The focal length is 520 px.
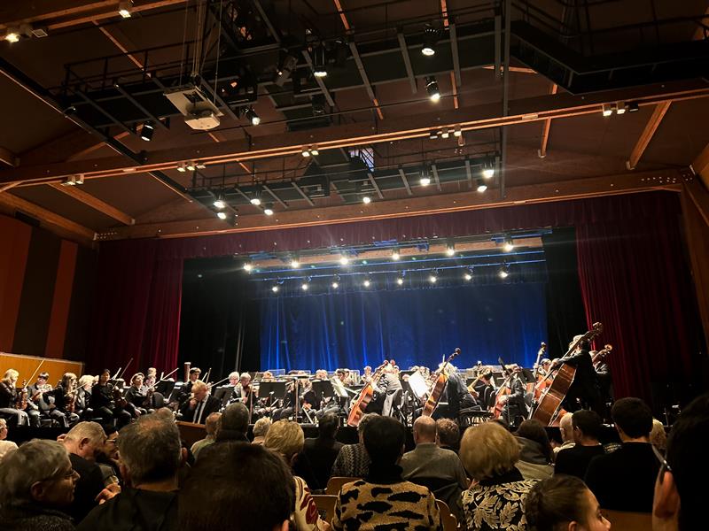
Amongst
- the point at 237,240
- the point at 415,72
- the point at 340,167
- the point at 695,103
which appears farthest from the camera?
the point at 237,240

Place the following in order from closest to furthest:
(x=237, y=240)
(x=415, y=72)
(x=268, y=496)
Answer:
1. (x=268, y=496)
2. (x=415, y=72)
3. (x=237, y=240)

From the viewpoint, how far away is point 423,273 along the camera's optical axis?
14367 mm

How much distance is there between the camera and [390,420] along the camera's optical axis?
2209 millimetres

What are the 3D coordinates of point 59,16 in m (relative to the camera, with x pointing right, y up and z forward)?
(-3.32, 2.81, 5.87)

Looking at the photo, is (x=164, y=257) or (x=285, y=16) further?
(x=164, y=257)

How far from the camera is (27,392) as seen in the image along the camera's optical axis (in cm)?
810

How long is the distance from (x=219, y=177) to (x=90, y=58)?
3548 millimetres

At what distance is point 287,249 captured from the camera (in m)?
11.9

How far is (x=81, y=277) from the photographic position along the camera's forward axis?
12492mm

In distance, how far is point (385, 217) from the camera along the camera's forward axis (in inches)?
448

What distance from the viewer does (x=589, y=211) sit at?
10.4 meters

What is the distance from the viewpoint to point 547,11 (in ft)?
23.4

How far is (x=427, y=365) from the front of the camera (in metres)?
14.9

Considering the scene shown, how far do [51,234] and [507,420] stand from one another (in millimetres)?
10361

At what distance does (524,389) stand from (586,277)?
3268 mm

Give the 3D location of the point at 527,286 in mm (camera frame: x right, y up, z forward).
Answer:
(4776, -574, 14344)

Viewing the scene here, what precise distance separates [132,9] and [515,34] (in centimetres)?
441

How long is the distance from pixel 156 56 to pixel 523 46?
550 centimetres

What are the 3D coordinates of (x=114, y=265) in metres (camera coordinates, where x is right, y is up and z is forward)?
(-5.87, -0.01, 12.73)

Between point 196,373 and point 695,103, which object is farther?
point 196,373

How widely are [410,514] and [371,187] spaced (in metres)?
8.61
